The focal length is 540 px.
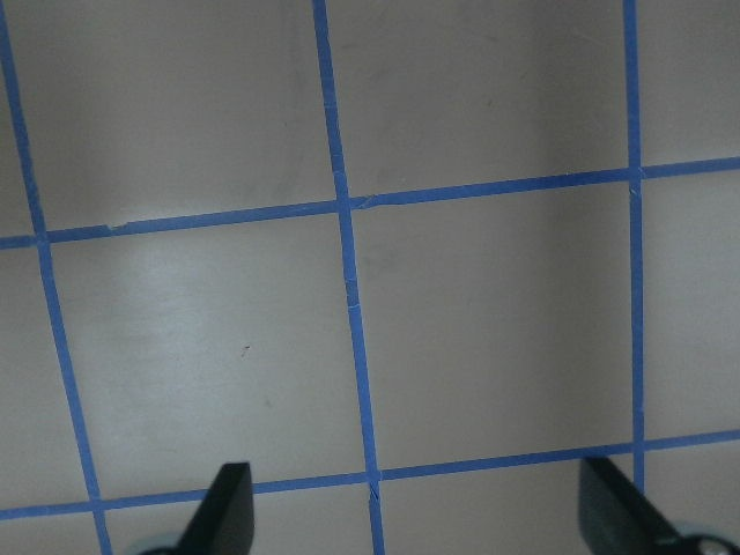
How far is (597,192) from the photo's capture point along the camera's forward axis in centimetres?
44.0

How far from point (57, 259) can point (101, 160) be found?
0.090 metres

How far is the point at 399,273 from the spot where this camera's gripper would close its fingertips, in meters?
0.295

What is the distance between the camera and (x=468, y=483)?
0.482 meters

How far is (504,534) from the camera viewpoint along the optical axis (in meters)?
0.492

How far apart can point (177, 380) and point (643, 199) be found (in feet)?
1.373

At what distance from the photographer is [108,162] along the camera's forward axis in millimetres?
427

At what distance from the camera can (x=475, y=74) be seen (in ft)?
1.385

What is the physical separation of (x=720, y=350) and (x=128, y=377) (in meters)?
0.511

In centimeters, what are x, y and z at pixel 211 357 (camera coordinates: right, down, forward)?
(-13.7, 6.8, 45.7)

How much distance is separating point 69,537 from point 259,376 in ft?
0.761

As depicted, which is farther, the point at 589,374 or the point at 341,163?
the point at 589,374

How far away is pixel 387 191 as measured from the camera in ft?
1.432

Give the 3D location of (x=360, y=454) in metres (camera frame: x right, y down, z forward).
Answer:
(-0.011, 0.157, 0.475)

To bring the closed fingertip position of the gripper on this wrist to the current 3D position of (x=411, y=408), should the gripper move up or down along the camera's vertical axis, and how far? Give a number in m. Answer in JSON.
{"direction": "down", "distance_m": 0.057}

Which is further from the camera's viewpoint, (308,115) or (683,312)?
(683,312)

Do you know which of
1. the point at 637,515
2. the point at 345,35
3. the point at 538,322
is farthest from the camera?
the point at 538,322

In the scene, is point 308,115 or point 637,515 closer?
point 637,515

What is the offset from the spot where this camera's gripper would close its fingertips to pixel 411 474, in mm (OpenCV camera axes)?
(23, 118, 319)

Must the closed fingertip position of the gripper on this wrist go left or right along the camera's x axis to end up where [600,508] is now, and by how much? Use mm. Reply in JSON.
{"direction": "right", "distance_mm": 44}

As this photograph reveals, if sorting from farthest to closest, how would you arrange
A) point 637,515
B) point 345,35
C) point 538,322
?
point 538,322, point 345,35, point 637,515

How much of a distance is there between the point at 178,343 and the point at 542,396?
31.6cm

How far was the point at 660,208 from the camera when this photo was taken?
444 millimetres

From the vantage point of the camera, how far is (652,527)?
0.110 m

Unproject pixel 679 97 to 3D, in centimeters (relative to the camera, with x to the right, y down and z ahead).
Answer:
(24.6, -14.4, 42.9)

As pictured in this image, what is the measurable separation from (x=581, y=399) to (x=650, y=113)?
0.245 metres

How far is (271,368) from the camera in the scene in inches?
18.08
